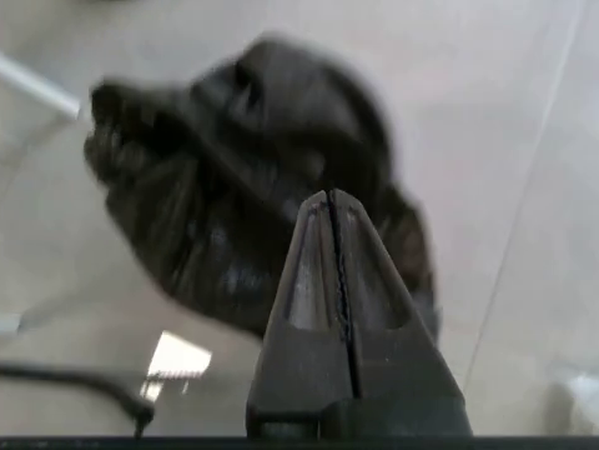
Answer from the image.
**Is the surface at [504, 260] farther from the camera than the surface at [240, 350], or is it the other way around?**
the surface at [240, 350]

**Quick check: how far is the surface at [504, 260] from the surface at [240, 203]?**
around 359 mm

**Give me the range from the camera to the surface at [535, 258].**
around 482 mm

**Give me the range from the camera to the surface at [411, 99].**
around 569 mm

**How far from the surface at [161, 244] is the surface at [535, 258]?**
around 428 mm

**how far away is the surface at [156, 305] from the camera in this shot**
around 612 mm

